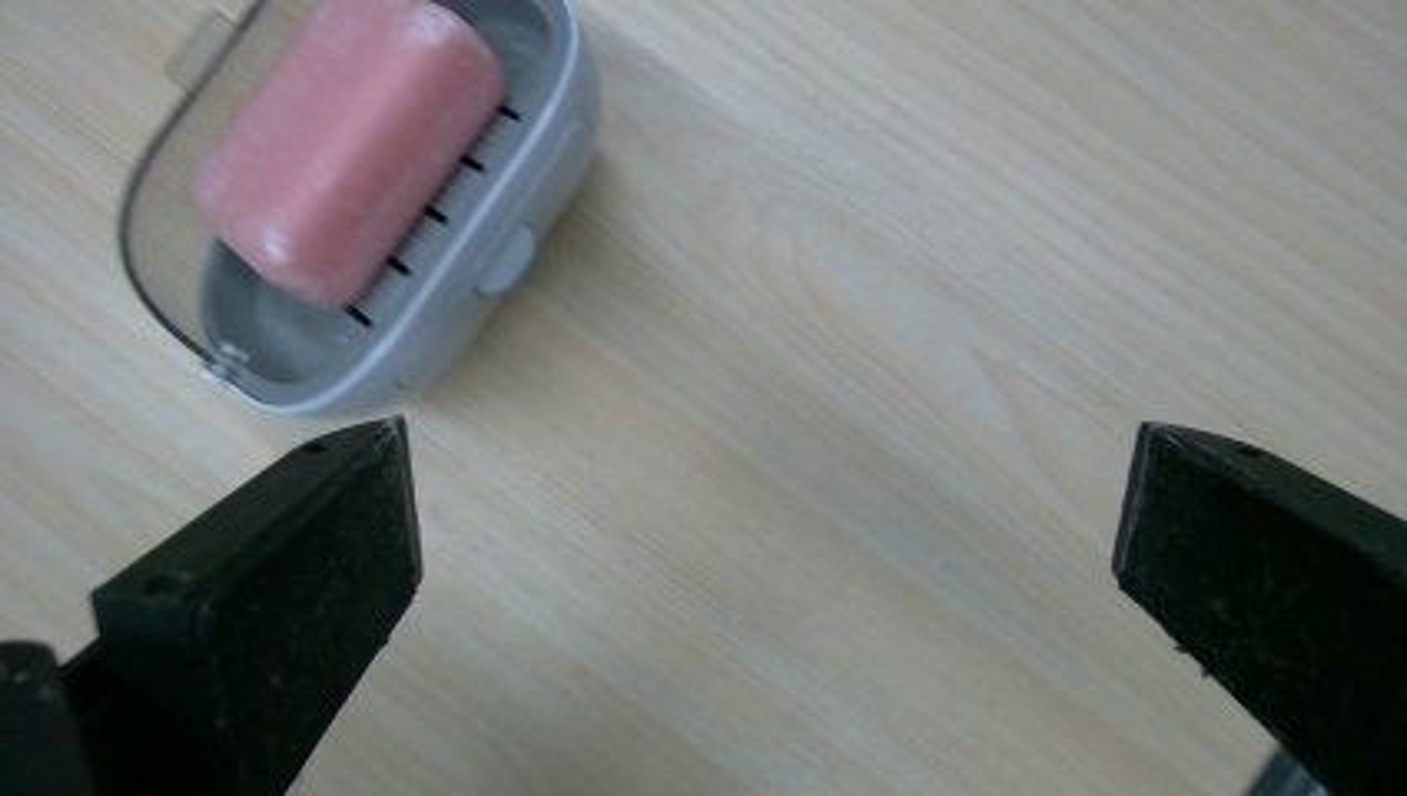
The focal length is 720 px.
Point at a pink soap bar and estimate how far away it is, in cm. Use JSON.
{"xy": [346, 147], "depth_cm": 16.4}
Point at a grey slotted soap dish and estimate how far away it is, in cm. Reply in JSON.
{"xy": [529, 164], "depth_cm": 17.9}
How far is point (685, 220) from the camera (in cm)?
22.8
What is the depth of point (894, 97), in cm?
23.0
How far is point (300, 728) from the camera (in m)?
0.068
